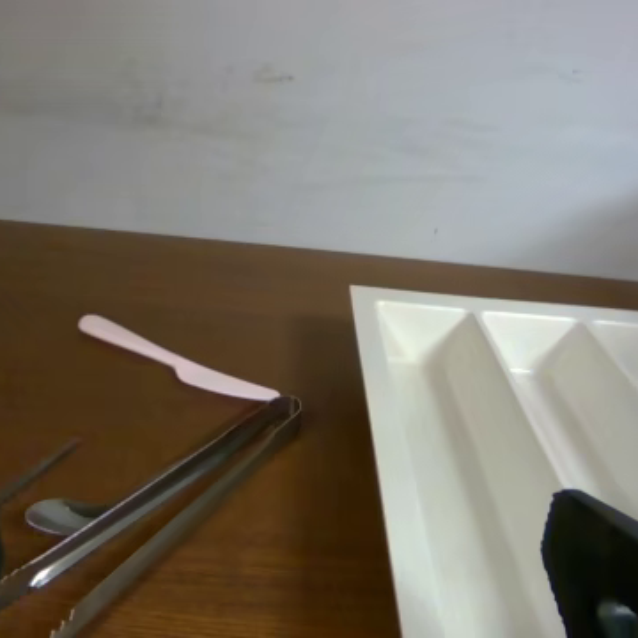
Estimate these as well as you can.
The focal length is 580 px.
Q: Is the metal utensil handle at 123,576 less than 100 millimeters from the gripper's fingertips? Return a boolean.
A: False
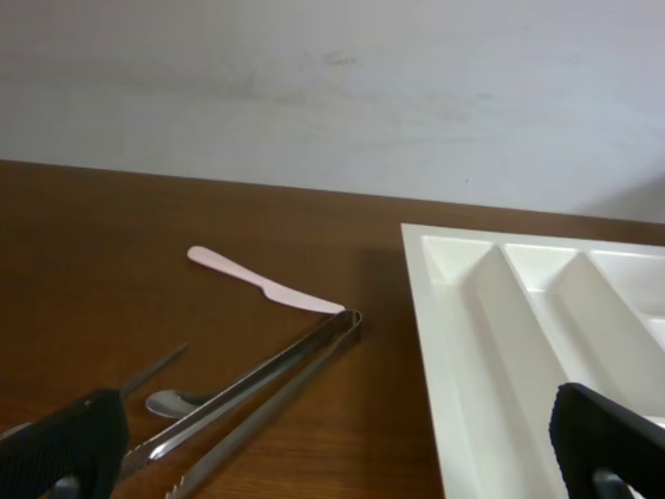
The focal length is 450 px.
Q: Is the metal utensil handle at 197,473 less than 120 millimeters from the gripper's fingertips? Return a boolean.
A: False
